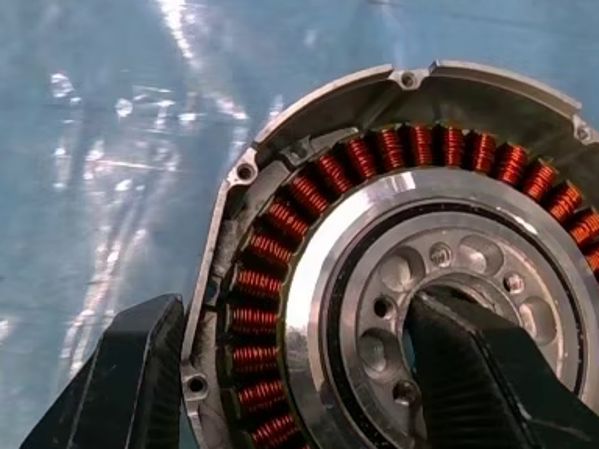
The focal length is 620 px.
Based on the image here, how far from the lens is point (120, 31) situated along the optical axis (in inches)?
5.31

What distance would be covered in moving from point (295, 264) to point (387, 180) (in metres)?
0.022

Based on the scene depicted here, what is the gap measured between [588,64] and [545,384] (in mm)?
110

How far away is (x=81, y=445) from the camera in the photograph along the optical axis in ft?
0.205

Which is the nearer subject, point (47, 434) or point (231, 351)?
point (47, 434)

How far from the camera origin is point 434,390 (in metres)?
0.096

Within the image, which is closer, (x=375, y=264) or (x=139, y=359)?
(x=139, y=359)

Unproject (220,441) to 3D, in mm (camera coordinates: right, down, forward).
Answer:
(-13, 36, 99)

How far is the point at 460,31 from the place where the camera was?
0.506ft

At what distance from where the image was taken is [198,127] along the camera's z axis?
0.436 feet

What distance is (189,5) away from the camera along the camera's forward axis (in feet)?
0.461

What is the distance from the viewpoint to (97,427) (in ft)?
0.212

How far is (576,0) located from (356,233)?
10.0cm

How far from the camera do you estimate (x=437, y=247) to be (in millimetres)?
109

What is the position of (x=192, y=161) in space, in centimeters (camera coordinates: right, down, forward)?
(-2.3, -1.3, 13.0)

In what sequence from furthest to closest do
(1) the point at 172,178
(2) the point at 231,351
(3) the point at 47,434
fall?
1. (1) the point at 172,178
2. (2) the point at 231,351
3. (3) the point at 47,434

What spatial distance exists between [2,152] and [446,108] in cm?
8.9

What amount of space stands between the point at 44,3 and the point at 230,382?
0.305 feet

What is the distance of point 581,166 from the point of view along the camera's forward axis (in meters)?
0.124

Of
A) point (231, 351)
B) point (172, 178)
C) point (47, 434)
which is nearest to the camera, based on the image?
point (47, 434)

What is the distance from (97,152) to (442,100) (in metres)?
0.069

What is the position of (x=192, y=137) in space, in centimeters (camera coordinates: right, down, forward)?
(-2.3, -1.8, 13.2)

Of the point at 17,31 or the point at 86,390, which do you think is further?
the point at 17,31
